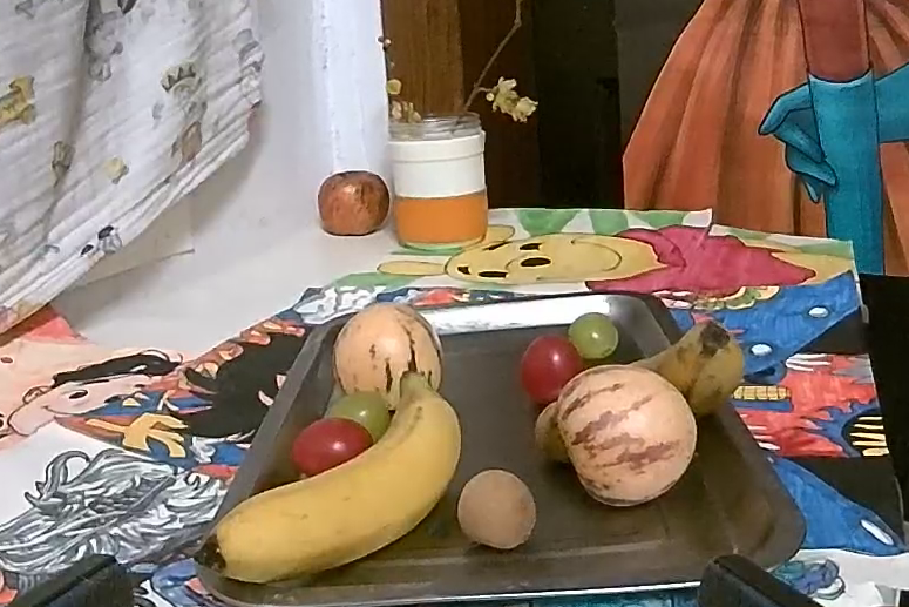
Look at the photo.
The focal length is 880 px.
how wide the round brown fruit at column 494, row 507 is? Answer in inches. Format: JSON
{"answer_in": 1.1}

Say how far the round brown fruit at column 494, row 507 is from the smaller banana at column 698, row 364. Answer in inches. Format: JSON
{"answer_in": 3.6}

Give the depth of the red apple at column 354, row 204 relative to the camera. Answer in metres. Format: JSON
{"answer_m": 0.793}

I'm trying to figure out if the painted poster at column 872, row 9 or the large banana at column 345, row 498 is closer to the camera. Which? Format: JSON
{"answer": "large banana"}

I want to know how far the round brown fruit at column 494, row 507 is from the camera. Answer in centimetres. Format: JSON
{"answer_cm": 29.5}

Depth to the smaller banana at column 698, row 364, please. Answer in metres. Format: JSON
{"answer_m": 0.308}

